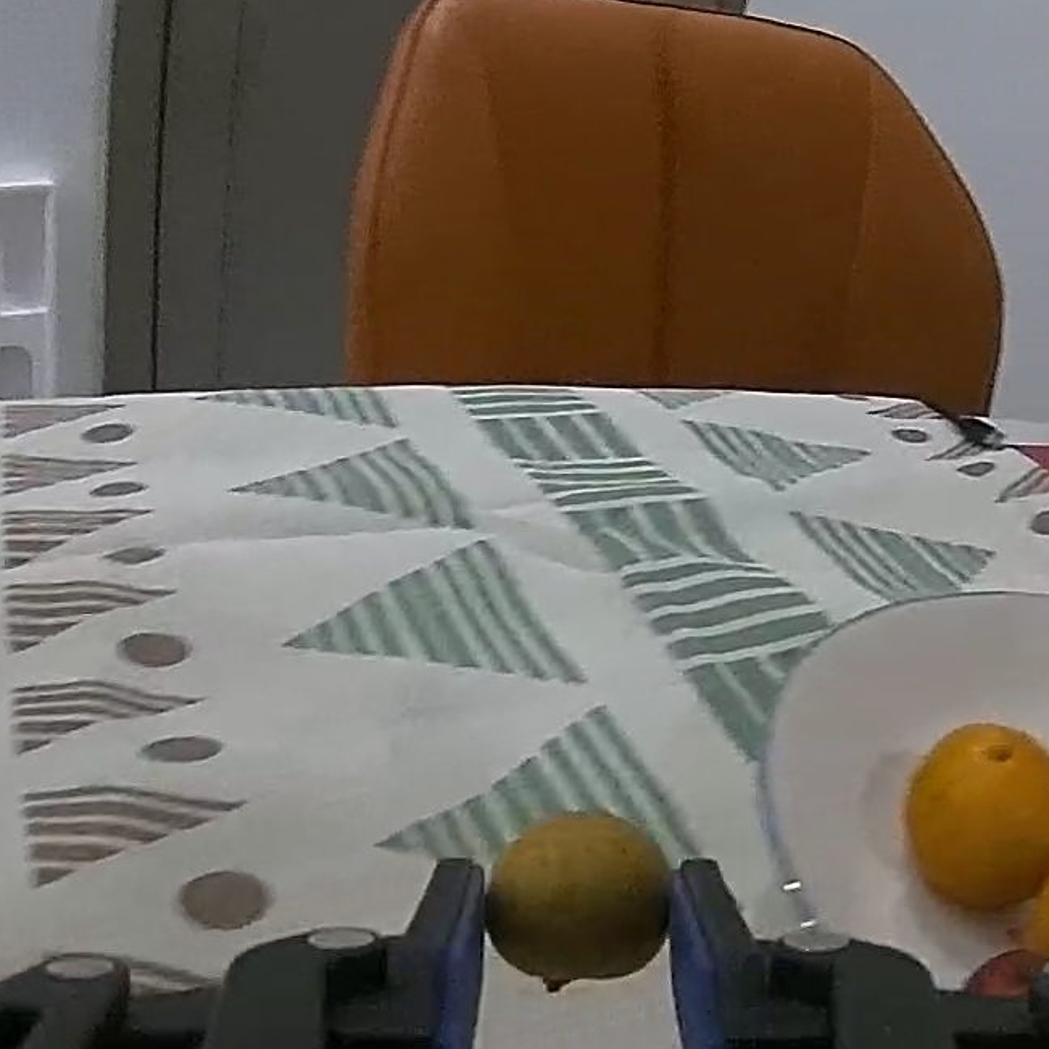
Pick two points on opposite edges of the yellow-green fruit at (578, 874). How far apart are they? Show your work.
Physical size: about 2.0 cm
Endpoints: (578, 814), (578, 978)
Size in pixels = 978 - 814 = 164 px
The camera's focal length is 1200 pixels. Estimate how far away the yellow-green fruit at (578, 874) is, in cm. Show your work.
Depth = focal length * physical size / size in pixels = 1200 * 2.0 / 164 = 14.6 cm
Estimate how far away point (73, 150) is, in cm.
142.0
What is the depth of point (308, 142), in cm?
153.0
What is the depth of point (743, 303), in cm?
80.8
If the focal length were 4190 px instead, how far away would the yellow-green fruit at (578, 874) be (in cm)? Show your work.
Depth = focal length * physical size / size in pixels = 4190 * 2.0 / 164 = 51.1 cm
